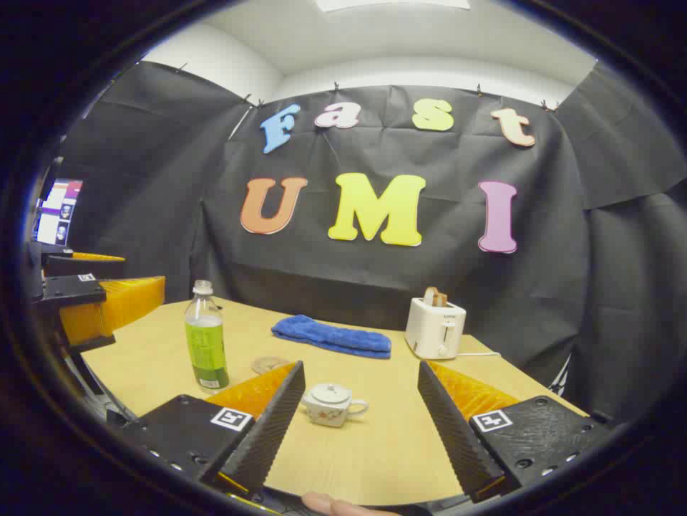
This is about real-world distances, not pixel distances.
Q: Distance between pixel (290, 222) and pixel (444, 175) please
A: 66.9 cm.
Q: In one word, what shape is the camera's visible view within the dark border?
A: Oval
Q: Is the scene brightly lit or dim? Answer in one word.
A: Bright
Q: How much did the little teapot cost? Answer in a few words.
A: Can't tell from the photo
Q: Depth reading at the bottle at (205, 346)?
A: 26.3 cm.
